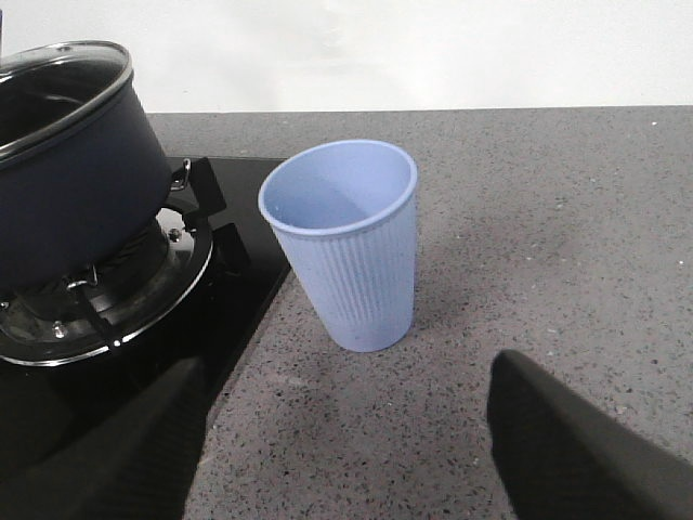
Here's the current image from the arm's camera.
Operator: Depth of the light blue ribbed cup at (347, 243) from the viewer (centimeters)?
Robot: 24.5 centimeters
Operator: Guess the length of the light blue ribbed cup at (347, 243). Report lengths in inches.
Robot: 4.7 inches
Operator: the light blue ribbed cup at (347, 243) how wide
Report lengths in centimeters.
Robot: 7.1 centimeters
